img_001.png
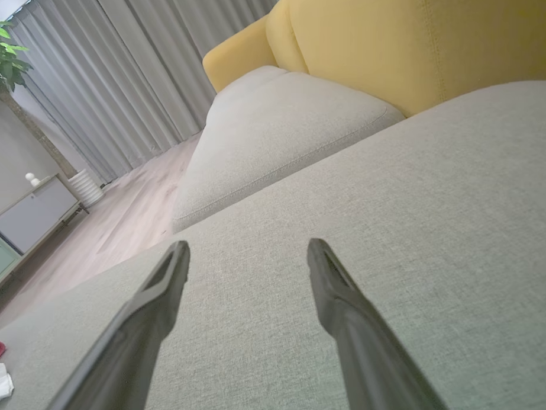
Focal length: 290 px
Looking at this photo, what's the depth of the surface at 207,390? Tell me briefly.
That's 19.6 centimetres.

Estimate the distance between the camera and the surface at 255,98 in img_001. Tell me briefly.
Roughly 120.8 centimetres from the viewpoint.

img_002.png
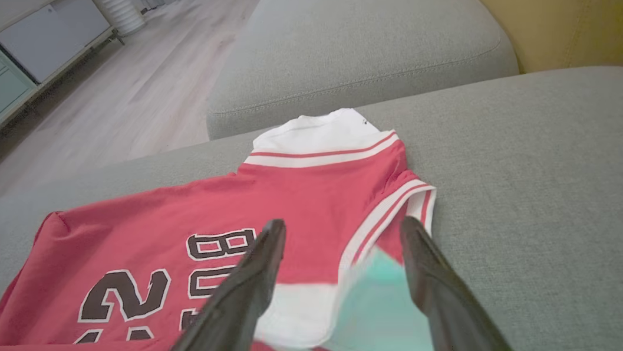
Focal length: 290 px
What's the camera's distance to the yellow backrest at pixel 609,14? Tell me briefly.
About 32.9 centimetres from the camera.

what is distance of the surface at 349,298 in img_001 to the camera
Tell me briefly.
About 8.0 centimetres.

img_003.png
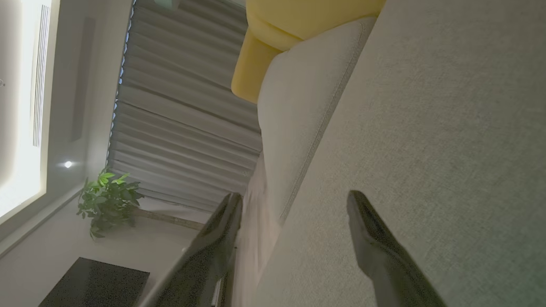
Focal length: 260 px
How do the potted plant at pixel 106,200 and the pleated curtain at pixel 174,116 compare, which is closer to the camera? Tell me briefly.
The potted plant sits closer.

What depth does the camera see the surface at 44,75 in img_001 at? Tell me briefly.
The surface at 44,75 in img_001 sits about 317.4 centimetres away.

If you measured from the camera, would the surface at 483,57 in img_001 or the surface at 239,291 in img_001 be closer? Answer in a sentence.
It looks like the surface at 239,291 in img_001 is nearer.

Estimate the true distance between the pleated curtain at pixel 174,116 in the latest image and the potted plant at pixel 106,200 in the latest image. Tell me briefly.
About 138.1 centimetres.

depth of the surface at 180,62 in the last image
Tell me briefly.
Roughly 356.5 centimetres.

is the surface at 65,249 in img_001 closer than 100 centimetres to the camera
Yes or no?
No.

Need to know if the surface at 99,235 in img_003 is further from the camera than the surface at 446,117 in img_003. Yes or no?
Yes.

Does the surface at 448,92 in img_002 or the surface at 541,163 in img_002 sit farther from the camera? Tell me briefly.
Probably the surface at 448,92 in img_002.

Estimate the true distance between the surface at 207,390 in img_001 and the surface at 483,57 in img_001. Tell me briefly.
Close to 61.5 centimetres.

